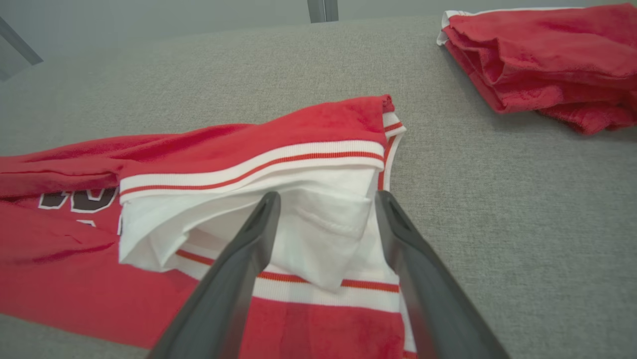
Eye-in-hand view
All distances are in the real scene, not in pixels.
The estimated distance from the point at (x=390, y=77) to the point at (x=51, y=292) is 29.5 centimeters.
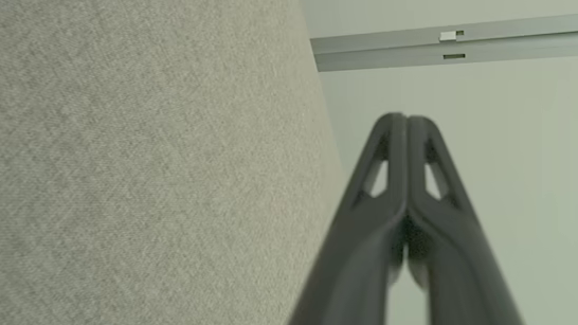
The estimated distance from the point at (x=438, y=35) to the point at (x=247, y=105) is 53.2 centimeters.
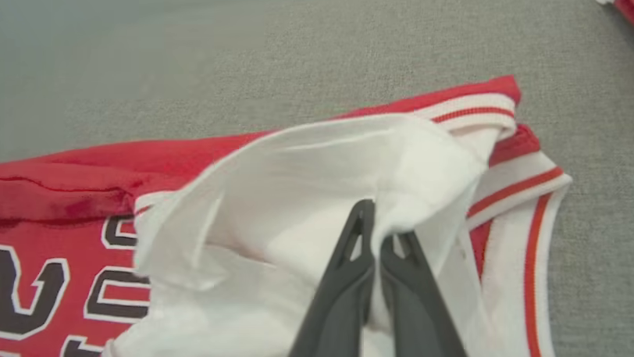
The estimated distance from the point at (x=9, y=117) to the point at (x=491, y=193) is 38.5 centimeters.
